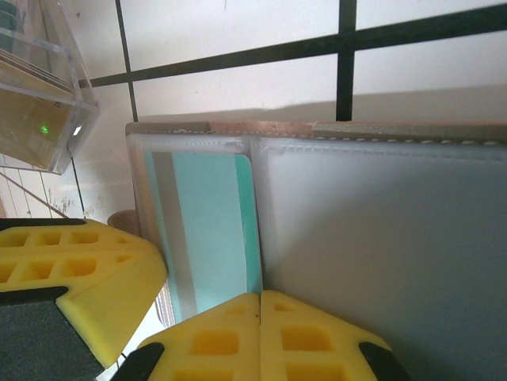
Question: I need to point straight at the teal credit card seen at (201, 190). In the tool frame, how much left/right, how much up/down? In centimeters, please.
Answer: 1.8 left / 2.9 up

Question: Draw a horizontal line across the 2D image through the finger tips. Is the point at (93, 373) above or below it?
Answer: below

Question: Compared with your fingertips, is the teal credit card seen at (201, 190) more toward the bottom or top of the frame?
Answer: top

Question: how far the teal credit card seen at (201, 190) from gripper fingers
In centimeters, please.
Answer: 4.0

